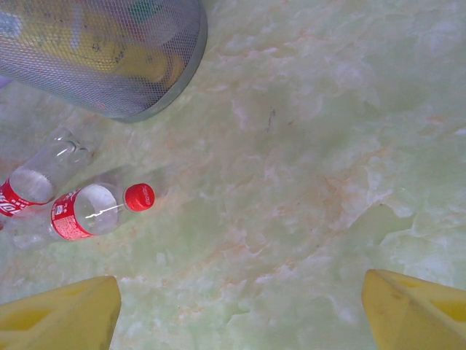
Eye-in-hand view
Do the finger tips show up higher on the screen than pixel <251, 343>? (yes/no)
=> Yes.
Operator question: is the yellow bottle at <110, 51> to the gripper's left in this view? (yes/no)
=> yes
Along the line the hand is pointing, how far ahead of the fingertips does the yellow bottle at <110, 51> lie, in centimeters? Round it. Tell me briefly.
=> 23 centimetres ahead.
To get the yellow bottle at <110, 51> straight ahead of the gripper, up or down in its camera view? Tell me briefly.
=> It has to go up to point at the yellow bottle at <110, 51>.
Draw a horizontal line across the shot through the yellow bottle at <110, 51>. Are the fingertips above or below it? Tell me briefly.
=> In the shot, the fingertips are below the yellow bottle at <110, 51>.
